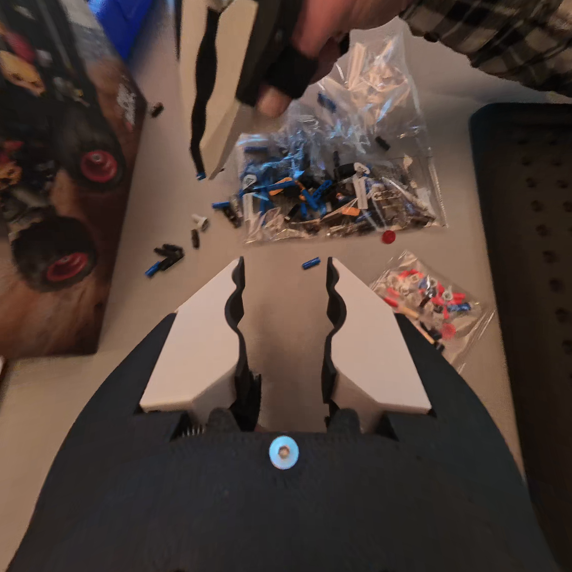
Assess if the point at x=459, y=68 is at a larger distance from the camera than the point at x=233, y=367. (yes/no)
Yes
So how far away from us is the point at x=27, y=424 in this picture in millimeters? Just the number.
180
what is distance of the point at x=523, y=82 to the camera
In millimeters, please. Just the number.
195
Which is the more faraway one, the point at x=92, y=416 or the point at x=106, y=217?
point at x=106, y=217
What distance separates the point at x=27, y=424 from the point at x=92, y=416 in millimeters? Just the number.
202
